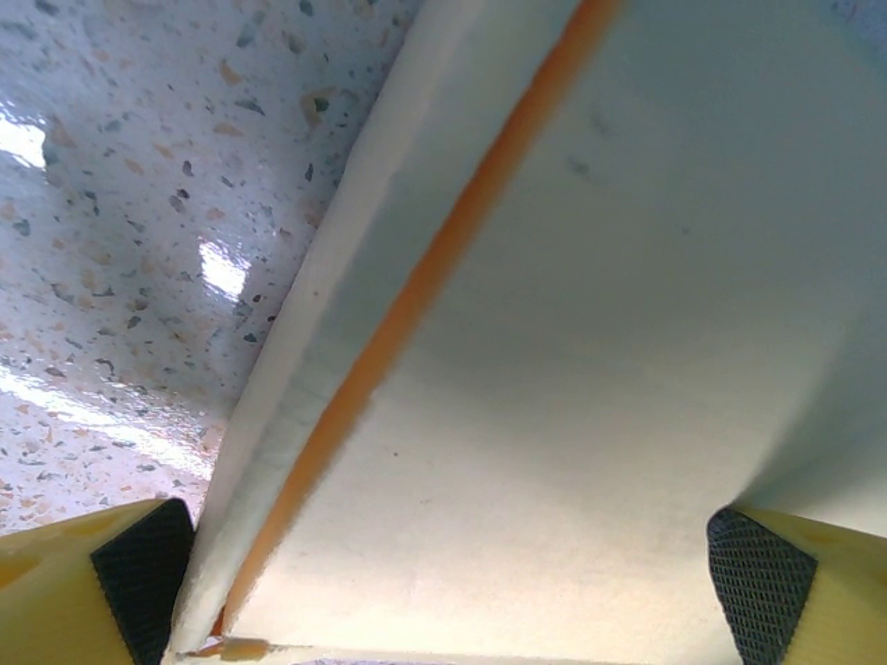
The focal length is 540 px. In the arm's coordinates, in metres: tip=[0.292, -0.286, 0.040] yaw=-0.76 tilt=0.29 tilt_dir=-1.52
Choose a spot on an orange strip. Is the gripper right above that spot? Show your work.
Orange strip: pixel (552, 82)
Going straight down, the gripper lands at: (450, 529)
Error right in the image ≈ 0.013 m
Error up in the image ≈ 0.070 m
Image right, in the arm's axes = (cos(yaw), sin(yaw)) = (cos(-0.76), sin(-0.76)) = (0.725, -0.689)
Image up, in the arm's axes = (-sin(yaw), cos(yaw)) = (0.689, 0.725)
Move = error right · image right + error up · image up = 0.013 · (0.725, -0.689) + 0.070 · (0.689, 0.725) = (0.058, 0.042) m
Goal = tip + move = (0.292, -0.286) + (0.058, 0.042) = (0.350, -0.244) m
Length of the move = √(0.058² + 0.042²) = 0.072 m
Lined up (within 0.02 m)? 0.072 ≥ 0.02, so no
